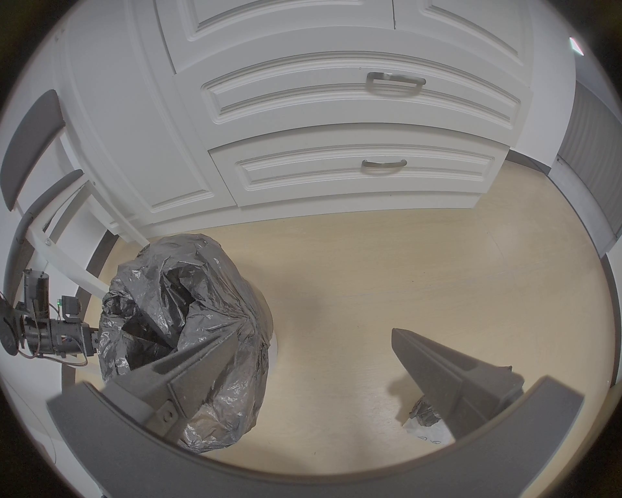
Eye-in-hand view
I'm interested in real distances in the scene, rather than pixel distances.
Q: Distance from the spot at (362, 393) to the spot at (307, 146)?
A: 50.0 centimetres
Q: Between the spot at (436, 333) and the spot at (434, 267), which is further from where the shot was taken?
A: the spot at (434, 267)
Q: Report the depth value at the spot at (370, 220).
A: 47.2 centimetres
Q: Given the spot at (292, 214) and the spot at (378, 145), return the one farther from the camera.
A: the spot at (292, 214)
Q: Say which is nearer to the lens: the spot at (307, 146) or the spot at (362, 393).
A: the spot at (362, 393)
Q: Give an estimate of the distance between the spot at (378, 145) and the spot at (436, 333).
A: 41.8 centimetres
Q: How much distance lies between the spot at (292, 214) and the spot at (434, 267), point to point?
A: 41.9 centimetres
